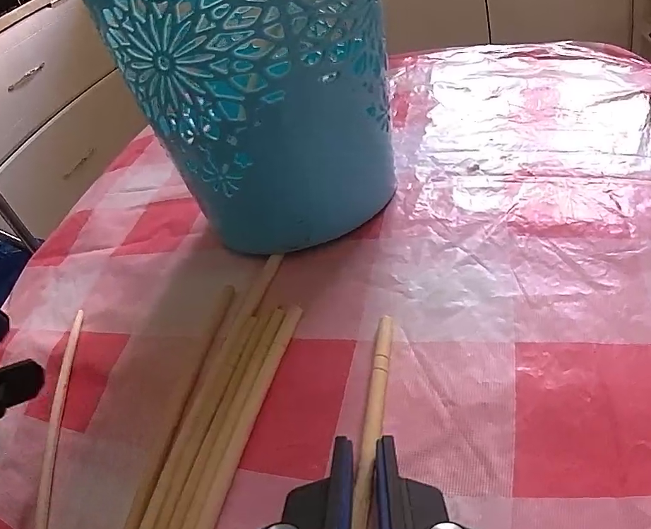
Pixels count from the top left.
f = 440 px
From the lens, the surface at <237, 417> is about 14.5 cm away.
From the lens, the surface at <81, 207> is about 32.8 cm away.
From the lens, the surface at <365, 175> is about 19.0 cm away.
